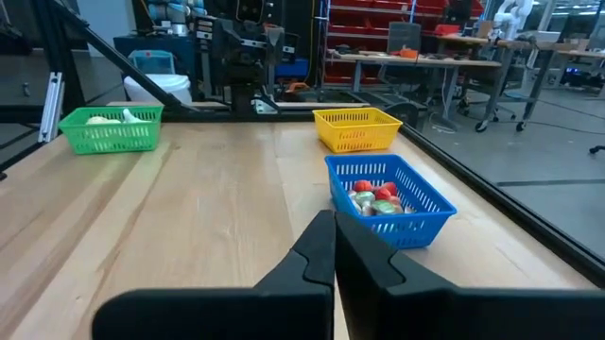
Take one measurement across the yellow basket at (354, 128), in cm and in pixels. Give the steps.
True span ≈ 15.6 cm
Edge pixels: (318, 131), (398, 127)
Apparent span = √((398 - 318)² + (131 - 127)²) = 80 px
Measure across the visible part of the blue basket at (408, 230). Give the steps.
True span ≈ 17.3 cm
Edge pixels: (327, 156), (440, 229)
Apparent span = √((440 - 327)² + (229 - 156)²) = 135 px
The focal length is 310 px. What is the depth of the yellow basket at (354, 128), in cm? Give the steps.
Distance = focal length × true span / apparent span = 310 × 15.6 / 80 = 60.5 cm
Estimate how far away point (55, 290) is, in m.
0.274
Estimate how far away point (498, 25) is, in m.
3.036
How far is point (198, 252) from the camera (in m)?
0.328
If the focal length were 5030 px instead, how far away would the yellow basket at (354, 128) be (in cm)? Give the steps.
Distance = focal length × true span / apparent span = 5030 × 15.6 / 80 = 980.9 cm
